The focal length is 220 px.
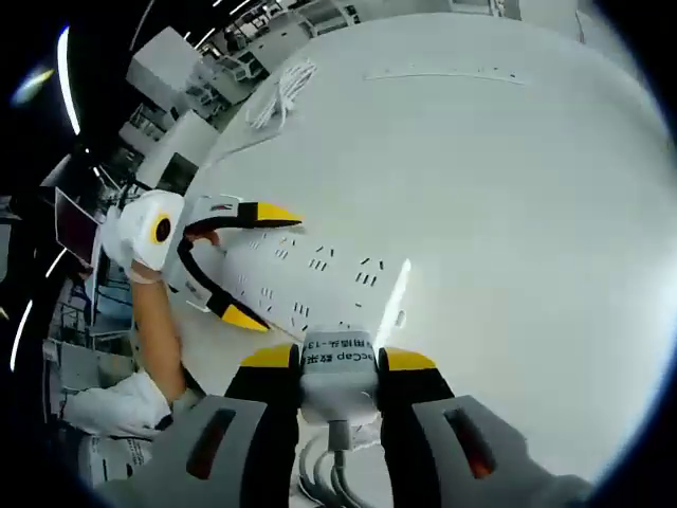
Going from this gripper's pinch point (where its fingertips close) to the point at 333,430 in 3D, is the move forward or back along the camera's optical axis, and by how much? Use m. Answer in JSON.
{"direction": "back", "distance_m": 0.054}

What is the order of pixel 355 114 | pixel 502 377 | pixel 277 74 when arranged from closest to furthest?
pixel 502 377
pixel 355 114
pixel 277 74

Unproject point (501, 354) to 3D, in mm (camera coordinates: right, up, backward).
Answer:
(124, -78, -124)

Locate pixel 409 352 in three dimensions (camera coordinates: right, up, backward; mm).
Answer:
(33, -47, -94)

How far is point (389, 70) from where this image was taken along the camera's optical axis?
298 mm

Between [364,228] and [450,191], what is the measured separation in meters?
0.091

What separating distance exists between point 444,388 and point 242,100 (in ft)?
13.174

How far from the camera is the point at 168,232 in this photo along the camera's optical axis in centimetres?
15.1

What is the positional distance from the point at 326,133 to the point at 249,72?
324.9 centimetres

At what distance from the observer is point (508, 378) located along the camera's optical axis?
114 mm

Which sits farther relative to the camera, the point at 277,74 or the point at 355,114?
the point at 277,74

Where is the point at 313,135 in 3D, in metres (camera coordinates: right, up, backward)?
(-0.039, 0.175, -0.304)

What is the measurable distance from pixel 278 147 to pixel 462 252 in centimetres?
31.7

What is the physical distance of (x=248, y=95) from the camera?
2.679 meters

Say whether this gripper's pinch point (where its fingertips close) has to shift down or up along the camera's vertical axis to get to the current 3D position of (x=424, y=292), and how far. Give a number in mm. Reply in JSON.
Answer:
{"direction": "up", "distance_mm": 23}

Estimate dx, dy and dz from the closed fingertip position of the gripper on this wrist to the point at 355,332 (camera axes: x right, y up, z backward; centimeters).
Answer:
(-0.3, 1.4, 1.8)

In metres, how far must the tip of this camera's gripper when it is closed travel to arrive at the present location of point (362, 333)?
0.022

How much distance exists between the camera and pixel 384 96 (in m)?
0.273

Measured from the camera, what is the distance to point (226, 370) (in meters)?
0.231

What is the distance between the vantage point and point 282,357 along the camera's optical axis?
0.291 ft

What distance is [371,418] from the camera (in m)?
0.082

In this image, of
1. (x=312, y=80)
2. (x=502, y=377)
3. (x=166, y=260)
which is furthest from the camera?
(x=312, y=80)

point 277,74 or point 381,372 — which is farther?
point 277,74

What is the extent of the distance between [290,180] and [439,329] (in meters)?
0.252

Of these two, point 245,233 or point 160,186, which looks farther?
point 160,186

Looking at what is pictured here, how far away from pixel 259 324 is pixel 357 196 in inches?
6.49

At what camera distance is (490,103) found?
19.3 cm
